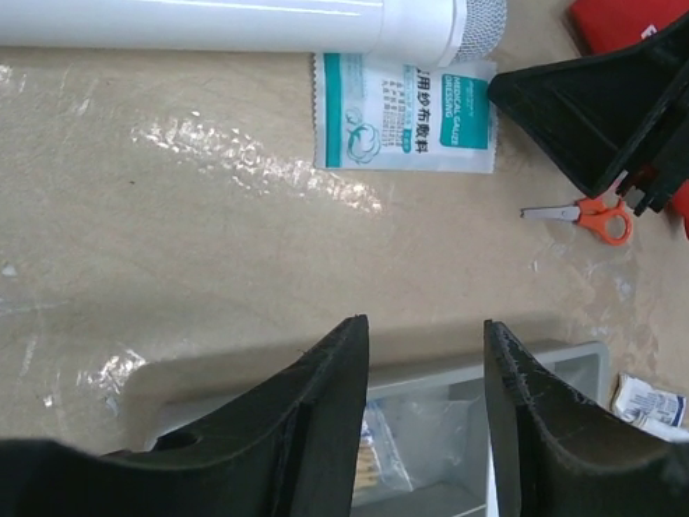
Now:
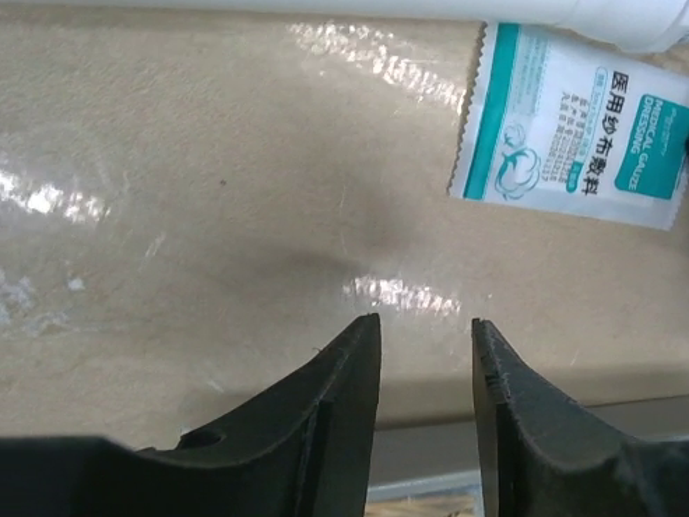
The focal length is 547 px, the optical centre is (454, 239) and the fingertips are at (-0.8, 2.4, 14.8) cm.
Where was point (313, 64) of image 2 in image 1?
[191, 85]
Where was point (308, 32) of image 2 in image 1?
[185, 63]
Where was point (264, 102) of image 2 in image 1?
[157, 116]
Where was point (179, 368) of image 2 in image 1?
[101, 340]
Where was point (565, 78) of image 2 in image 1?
[381, 70]
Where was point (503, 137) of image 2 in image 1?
[345, 117]
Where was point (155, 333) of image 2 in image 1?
[79, 310]
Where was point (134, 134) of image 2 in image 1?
[57, 147]
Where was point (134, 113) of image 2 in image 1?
[57, 131]
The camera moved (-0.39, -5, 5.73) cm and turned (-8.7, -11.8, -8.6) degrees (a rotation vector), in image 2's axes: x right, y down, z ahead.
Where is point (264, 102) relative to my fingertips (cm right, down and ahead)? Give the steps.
In image 1: (157, 116)
Lens distortion: small
With the camera's turn undone = (157, 116) rotated by (8.7, 11.8, 8.6) degrees = (305, 5)
Shift in y = 5 - 102 = -97 px
Pixels from centre = 5 - 239 = -234 px
Depth = (focal length * move down - pixels from centre * move ahead) / shift = (547 * (-5) - (-234) * 5.73) / (-97) = (-2735 - (-1340.82)) / (-97) = -1394.18 / (-97) = 14.4 cm
Right of the camera = (x - centre x) * depth / focal length = (264 - 454) * 14.4 / 547 = -5.0 cm
Down from the camera = (y - centre y) * depth / focal length = (102 - 239) * 14.4 / 547 = -3.6 cm
Offset = (right, down, depth) - fingertips = (-5.0, -3.6, 14.4) - (-0.8, 2.4, 14.8) = (-4.2, -6.0, -0.4) cm
Between the fingers? no
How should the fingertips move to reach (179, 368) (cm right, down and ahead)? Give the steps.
In image 1: (101, 340)
Lens distortion: small
With the camera's turn undone = (101, 340) rotated by (8.7, 11.8, 8.6) degrees = (242, 210)
Shift in y = 210 - 368 = -158 px
Pixels from centre = 210 - 239 = -29 px
Depth = (focal length * move down - pixels from centre * move ahead) / shift = (547 * (-5) - (-29) * 5.73) / (-158) = (-2735 - (-166.17)) / (-158) = -2568.83 / (-158) = 16.3 cm
Right of the camera = (x - centre x) * depth / focal length = (179 - 454) * 16.3 / 547 = -8.2 cm
Down from the camera = (y - centre y) * depth / focal length = (368 - 239) * 16.3 / 547 = 3.8 cm
Offset = (right, down, depth) - fingertips = (-8.2, 3.8, 16.3) - (-0.8, 2.4, 14.8) = (-7.4, 1.4, 1.5) cm
Between the fingers? no
